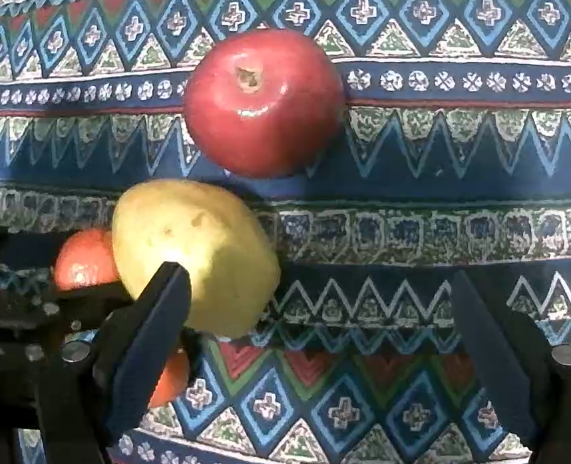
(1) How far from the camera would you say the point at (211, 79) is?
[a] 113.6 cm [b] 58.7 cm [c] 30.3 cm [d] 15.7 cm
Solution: d
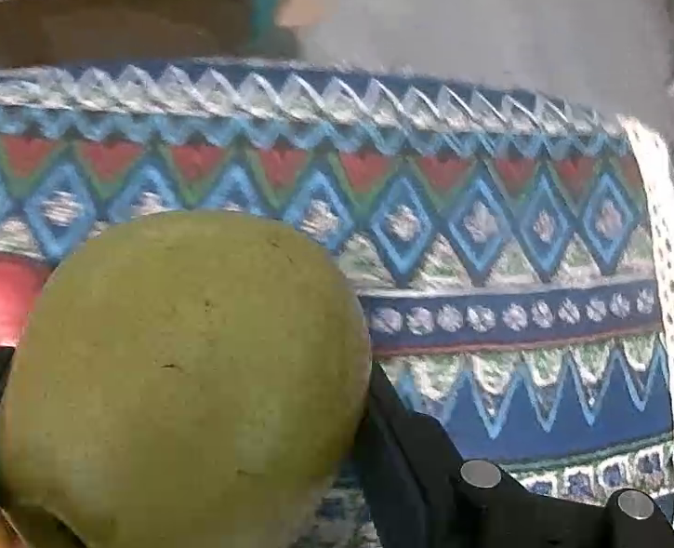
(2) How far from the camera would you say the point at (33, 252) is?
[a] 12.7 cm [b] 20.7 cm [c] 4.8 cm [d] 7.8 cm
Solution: b
